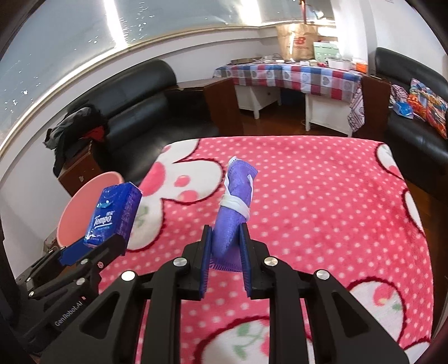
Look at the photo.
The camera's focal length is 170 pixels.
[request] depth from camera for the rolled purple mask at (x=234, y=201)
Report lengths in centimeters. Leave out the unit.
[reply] 12.7
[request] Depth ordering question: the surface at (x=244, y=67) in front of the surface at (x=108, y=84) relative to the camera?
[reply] Nope.
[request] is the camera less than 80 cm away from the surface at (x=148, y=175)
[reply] Yep.
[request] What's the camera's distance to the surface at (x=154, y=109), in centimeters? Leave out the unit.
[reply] 96.5
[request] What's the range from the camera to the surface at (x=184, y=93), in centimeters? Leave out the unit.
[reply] 81.1
